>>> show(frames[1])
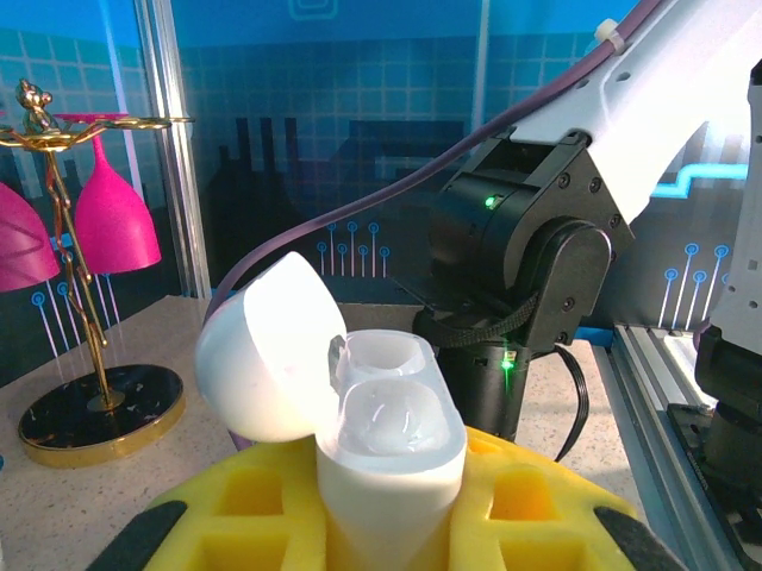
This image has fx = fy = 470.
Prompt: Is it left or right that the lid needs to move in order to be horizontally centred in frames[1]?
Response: right

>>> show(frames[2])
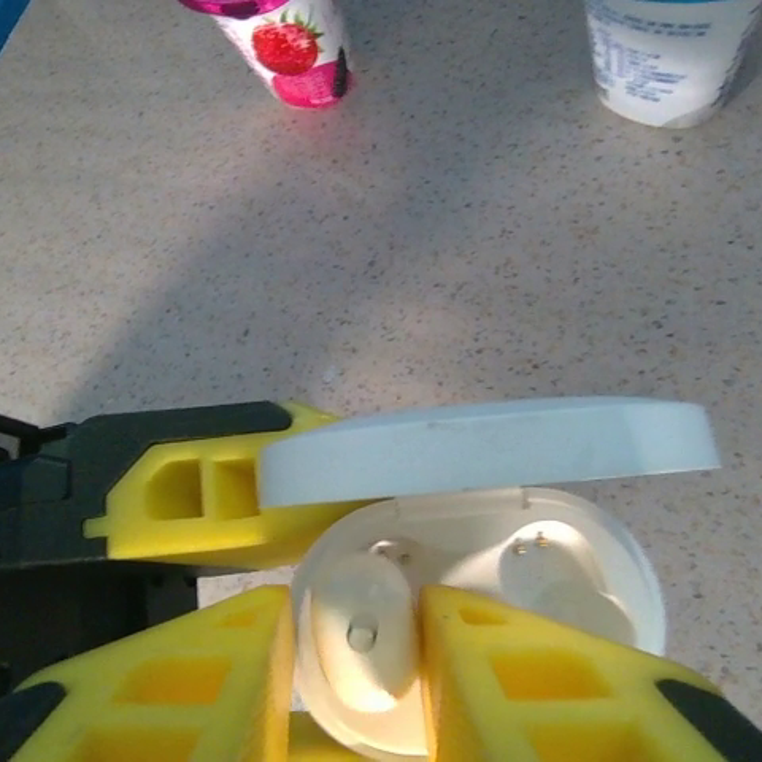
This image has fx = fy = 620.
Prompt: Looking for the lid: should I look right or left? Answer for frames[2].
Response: right

